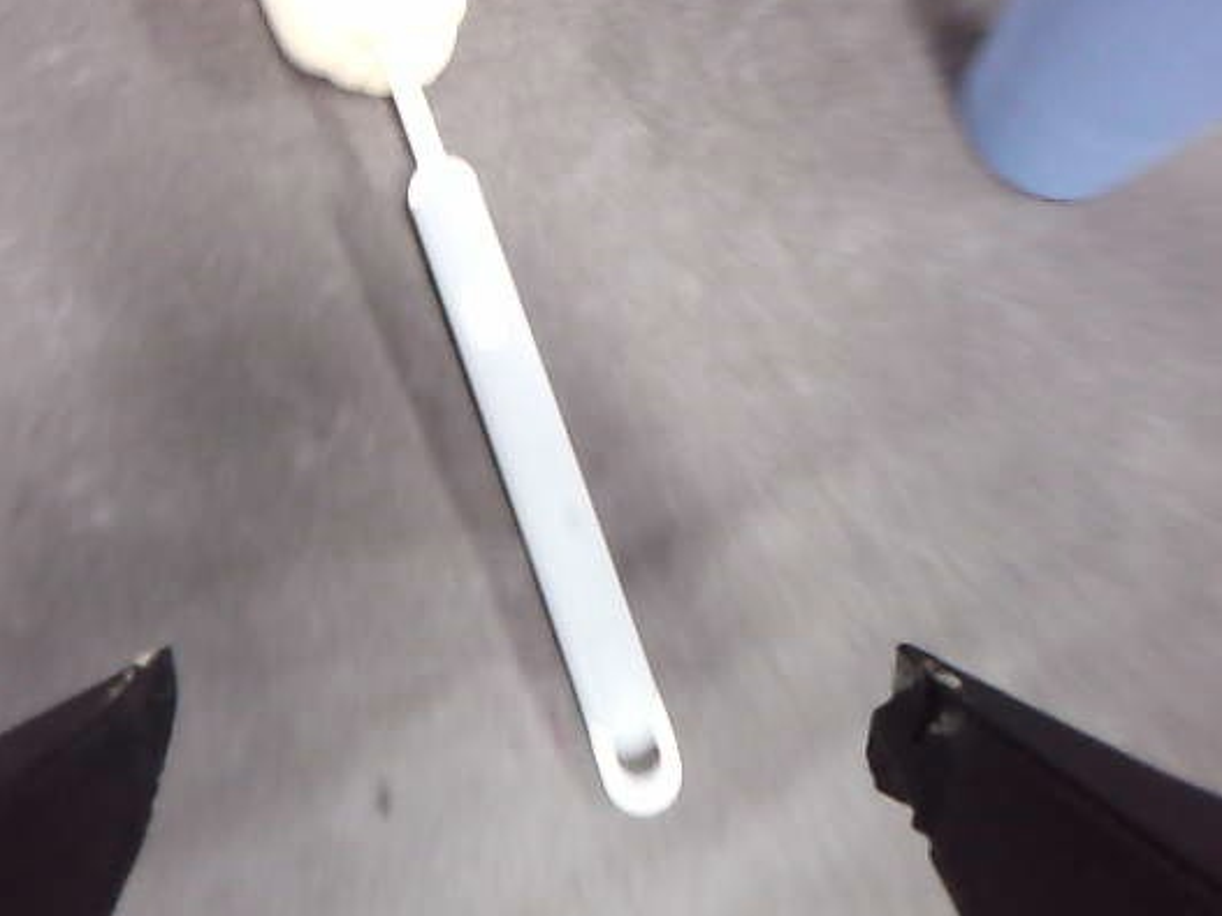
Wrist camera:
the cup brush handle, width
1.8 centimetres
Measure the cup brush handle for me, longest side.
17.6 centimetres
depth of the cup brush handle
25.5 centimetres
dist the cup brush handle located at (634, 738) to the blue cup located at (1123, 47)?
21.9 centimetres
